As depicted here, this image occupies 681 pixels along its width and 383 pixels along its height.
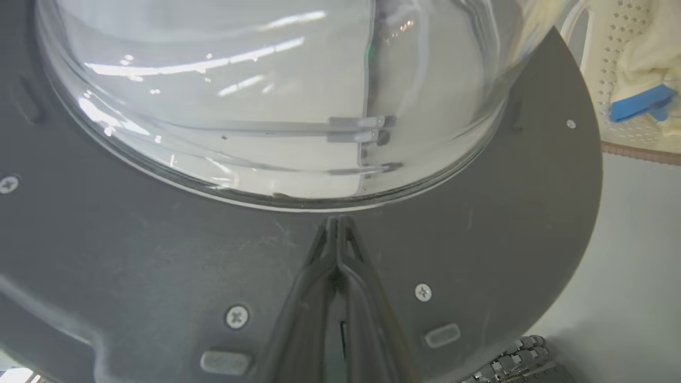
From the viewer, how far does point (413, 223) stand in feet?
0.451

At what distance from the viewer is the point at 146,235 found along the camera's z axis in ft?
0.365

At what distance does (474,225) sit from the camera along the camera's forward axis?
5.45 inches

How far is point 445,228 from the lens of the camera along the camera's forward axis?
0.445ft

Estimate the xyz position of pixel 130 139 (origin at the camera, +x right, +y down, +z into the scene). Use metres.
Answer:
(-0.105, -0.025, 0.131)

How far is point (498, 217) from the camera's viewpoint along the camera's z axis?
0.143 m

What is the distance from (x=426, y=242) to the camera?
0.444 feet

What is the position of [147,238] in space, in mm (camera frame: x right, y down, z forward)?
(-82, 21, 111)

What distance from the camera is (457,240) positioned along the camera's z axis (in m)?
0.135

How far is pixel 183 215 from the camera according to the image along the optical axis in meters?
0.119

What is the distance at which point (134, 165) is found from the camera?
12.9 centimetres
